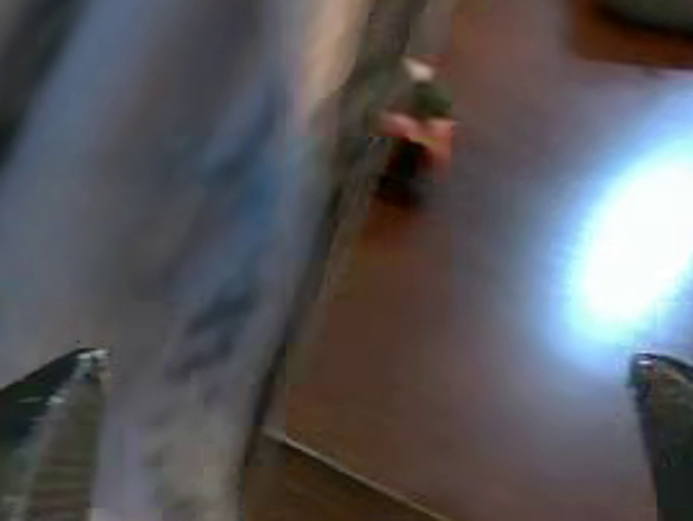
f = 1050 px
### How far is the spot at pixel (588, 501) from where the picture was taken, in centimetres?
32.6 cm

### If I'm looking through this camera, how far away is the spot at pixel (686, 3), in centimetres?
59.1 cm

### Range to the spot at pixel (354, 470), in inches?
12.2 in

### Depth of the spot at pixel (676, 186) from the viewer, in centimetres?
48.2 cm

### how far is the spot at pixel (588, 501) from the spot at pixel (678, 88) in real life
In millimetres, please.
304 mm

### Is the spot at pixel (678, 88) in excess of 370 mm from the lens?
yes

